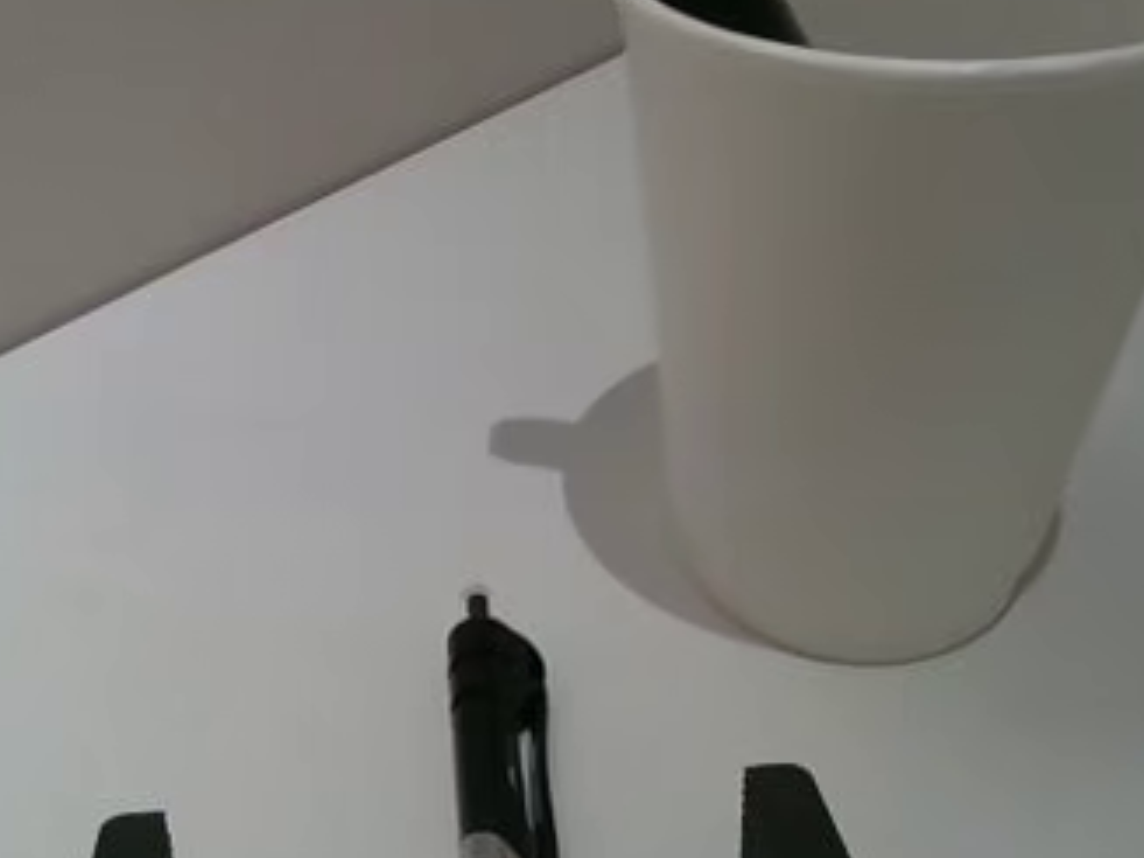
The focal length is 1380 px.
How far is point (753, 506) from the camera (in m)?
0.222
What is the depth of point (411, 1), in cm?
38.4
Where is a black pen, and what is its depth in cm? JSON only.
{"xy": [502, 838], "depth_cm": 19.6}
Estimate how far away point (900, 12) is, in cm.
22.4
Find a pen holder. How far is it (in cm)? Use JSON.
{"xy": [925, 260], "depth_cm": 17.6}
